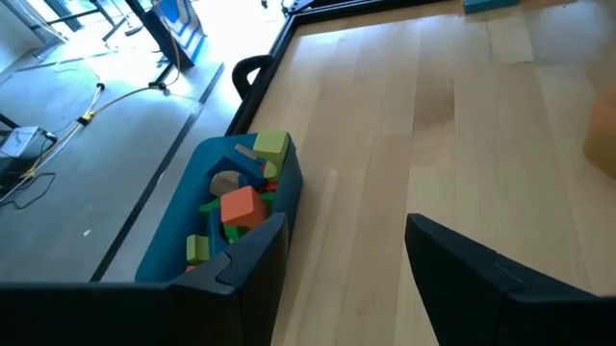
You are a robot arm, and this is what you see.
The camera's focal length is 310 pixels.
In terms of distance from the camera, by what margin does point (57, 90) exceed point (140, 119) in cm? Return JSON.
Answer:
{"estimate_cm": 86}
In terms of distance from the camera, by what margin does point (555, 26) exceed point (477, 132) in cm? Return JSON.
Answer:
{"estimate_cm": 6}
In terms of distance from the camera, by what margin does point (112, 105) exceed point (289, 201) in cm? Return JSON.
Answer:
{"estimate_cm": 238}
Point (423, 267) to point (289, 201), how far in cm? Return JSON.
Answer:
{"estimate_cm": 25}
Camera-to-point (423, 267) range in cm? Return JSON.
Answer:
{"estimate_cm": 9}
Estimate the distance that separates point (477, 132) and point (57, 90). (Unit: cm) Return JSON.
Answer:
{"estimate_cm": 420}
